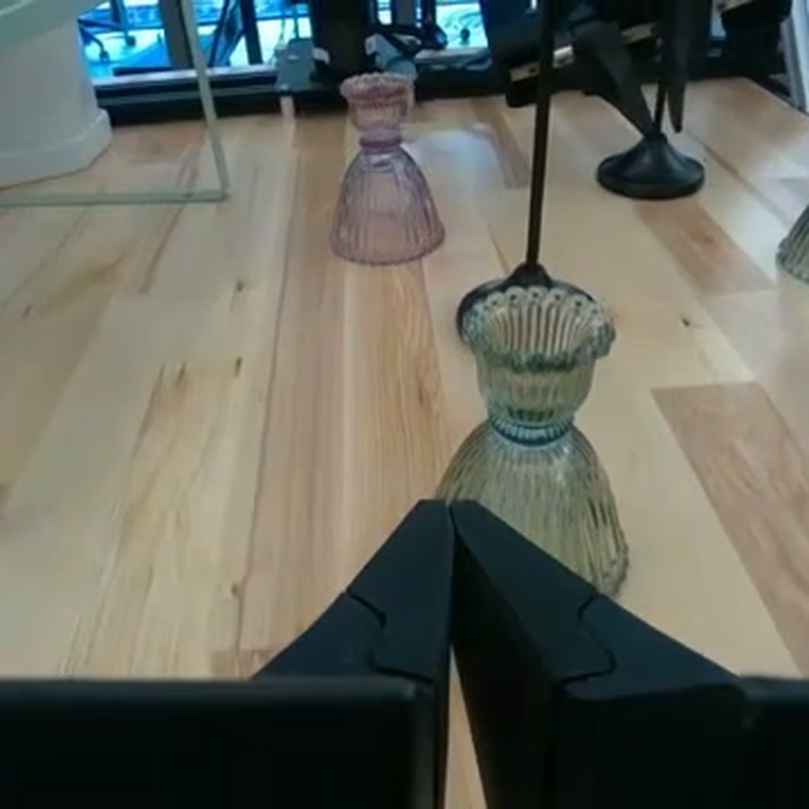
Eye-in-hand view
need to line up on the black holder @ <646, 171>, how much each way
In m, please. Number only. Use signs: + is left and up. [-0.158, 0.042]
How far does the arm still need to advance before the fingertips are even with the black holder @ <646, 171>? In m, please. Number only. 0.402
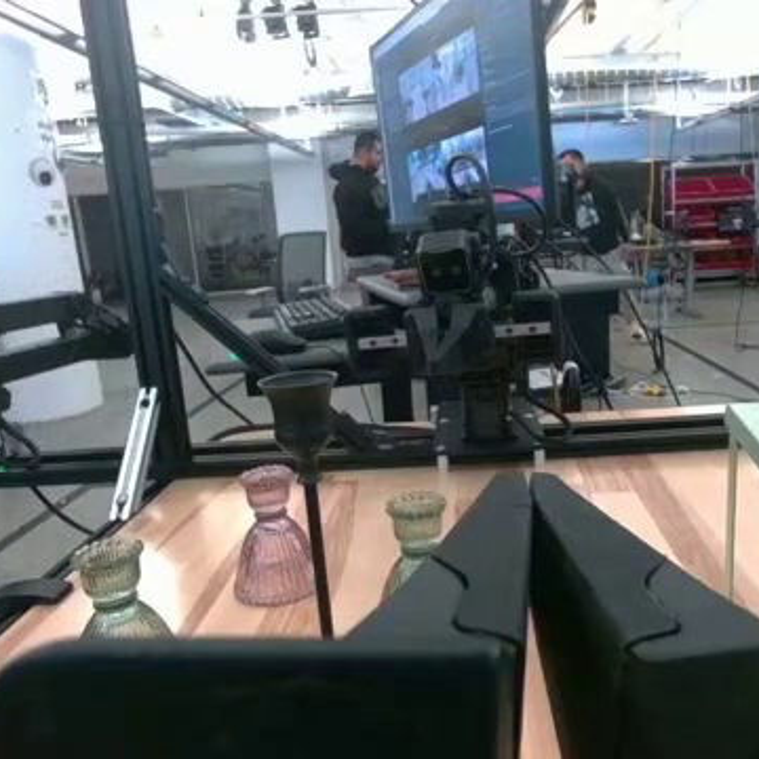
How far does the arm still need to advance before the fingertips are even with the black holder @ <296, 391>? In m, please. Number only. 0.153
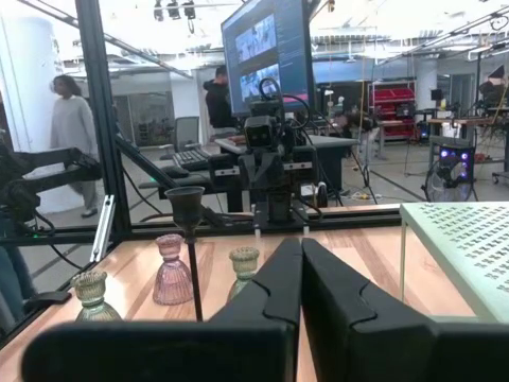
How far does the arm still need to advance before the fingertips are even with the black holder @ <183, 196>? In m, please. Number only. 0.153
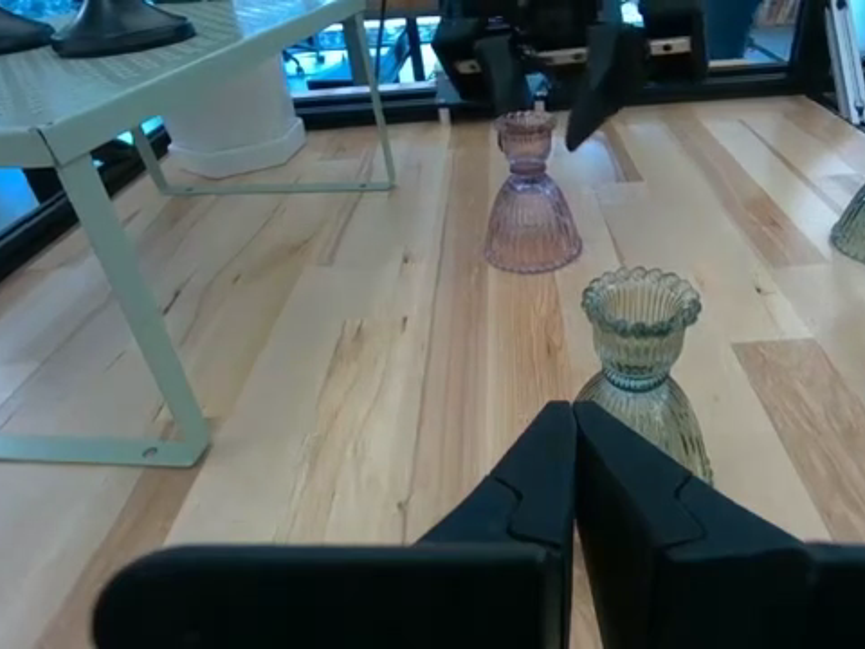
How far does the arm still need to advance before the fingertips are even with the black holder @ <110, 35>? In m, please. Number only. 0.234
